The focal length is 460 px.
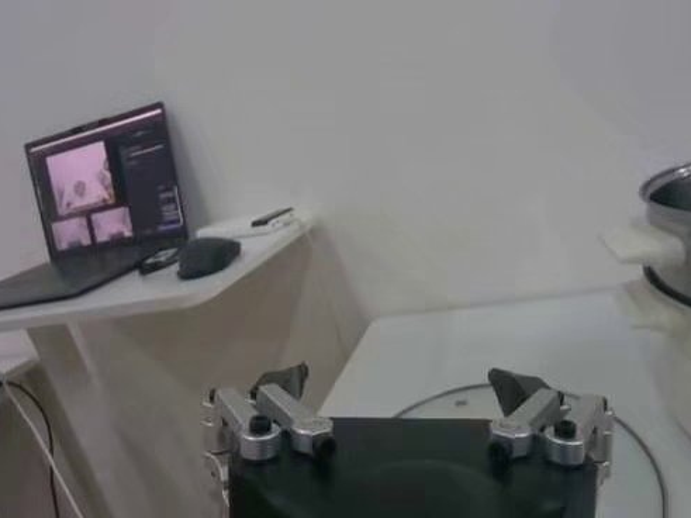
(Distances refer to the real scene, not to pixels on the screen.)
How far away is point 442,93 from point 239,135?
0.36 metres

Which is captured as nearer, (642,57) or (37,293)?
(642,57)

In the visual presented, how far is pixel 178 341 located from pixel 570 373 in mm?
794

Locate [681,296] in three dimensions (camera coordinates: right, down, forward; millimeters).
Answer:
(259, 29, 334)

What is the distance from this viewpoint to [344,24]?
71.8cm

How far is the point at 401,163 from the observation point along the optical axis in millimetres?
749

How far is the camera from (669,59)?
1.933 feet

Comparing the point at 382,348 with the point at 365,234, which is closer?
the point at 382,348

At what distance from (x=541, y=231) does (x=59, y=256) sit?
3.050 ft

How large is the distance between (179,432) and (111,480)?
0.16 m

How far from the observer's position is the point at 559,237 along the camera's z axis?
69.9 cm

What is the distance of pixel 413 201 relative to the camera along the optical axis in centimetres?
76.1

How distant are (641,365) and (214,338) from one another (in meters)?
0.78

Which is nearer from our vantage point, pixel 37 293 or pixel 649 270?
pixel 649 270

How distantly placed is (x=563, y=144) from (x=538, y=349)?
30.6 cm

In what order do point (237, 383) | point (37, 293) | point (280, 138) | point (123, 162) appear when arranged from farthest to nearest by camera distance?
point (237, 383)
point (123, 162)
point (280, 138)
point (37, 293)

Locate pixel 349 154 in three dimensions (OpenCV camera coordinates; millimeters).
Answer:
(8, -174, 773)

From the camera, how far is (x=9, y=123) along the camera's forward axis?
99.1 cm

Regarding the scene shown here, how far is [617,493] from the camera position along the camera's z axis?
37.1 centimetres

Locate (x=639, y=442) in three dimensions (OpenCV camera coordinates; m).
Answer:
(0.274, 0.171, 0.408)

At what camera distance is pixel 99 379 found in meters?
1.14

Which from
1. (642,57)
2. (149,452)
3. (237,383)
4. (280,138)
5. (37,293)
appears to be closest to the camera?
(642,57)

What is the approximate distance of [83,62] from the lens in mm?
893
